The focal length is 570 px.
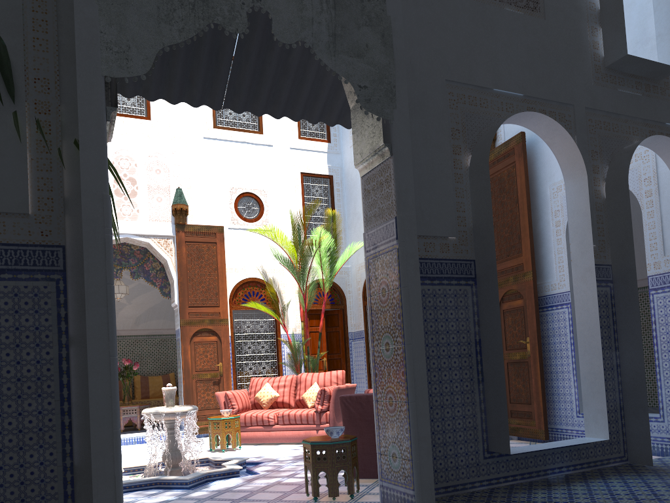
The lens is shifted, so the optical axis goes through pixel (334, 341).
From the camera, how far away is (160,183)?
266 inches

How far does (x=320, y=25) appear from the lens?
220cm

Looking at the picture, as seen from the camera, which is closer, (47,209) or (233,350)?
(47,209)

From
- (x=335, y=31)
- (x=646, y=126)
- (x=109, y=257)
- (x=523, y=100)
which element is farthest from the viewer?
(x=646, y=126)

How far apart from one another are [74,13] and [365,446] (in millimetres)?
2582

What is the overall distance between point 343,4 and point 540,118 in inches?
48.0

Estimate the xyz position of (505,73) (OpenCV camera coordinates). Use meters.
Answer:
(0.88, -1.39, 2.97)

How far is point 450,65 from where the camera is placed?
9.27ft

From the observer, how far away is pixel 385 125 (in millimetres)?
2367

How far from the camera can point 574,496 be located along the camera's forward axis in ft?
8.18

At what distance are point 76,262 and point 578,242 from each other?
2.44m

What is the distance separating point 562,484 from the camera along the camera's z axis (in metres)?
2.72

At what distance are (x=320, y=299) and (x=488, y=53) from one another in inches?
189

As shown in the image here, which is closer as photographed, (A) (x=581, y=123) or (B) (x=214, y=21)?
(B) (x=214, y=21)

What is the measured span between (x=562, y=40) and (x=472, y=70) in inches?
27.7

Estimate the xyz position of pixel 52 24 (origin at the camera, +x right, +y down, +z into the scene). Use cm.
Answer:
(-102, -114, 207)

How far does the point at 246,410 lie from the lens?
6.01 metres

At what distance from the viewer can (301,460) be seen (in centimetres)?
450

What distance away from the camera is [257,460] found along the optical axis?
4718 millimetres

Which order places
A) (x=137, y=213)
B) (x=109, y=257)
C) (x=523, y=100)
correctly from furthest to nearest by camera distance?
(x=137, y=213) > (x=523, y=100) > (x=109, y=257)

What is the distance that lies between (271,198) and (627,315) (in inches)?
202

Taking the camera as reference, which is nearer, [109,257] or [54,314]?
[109,257]

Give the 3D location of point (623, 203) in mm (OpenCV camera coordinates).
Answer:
(1580, -760, 3142)
